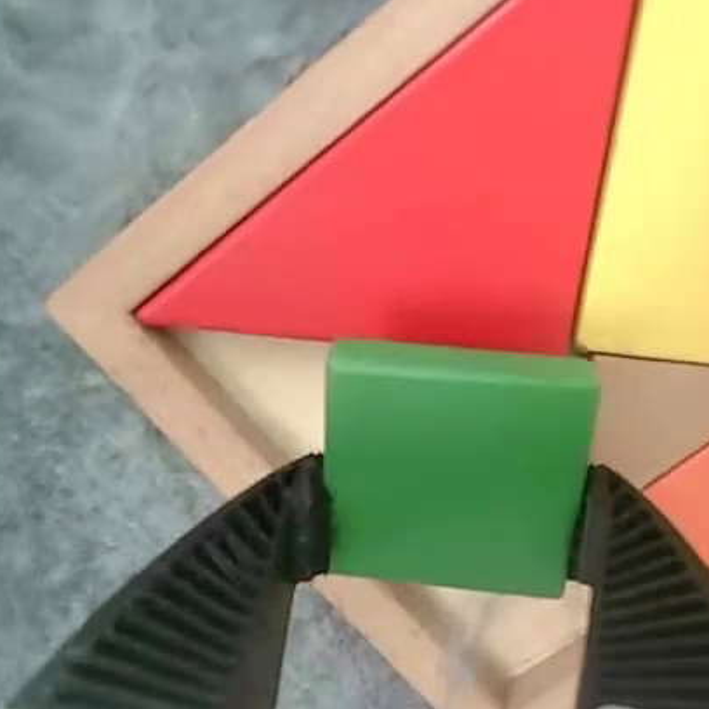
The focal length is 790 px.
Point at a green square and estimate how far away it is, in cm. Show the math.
Location: (456, 461)
Opposite edges: (326, 458), (584, 478)
Size in pixels = sqrt((584 - 326)^2 + (478 - 458)^2) = 259 px
Real size ≈ 3.7 cm
Depth = focal length * real size / size in pixels = 790 * 3.7 / 259 = 11.3 cm
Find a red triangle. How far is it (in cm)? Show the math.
Location: (437, 226)
Opposite edges: (375, 111), (570, 347)
Size in pixels = sqrt((570 - 375)^2 + (347 - 111)^2) = 306 px
Real size ≈ 4.8 cm
Depth = focal length * real size / size in pixels = 790 * 4.8 / 306 = 12.4 cm
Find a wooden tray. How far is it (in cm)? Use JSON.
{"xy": [225, 397], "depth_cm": 13.5}
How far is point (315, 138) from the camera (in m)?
0.12
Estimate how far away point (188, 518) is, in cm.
14.8
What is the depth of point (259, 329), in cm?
12.7
